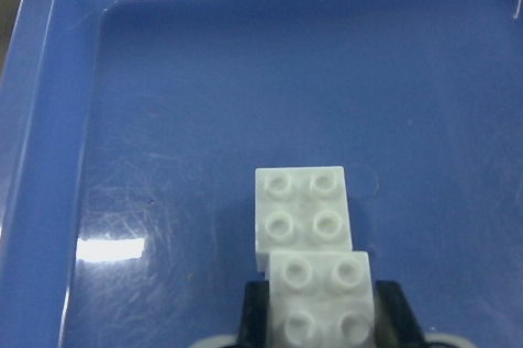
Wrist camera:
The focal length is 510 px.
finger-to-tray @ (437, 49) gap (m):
0.140
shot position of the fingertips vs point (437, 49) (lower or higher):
lower
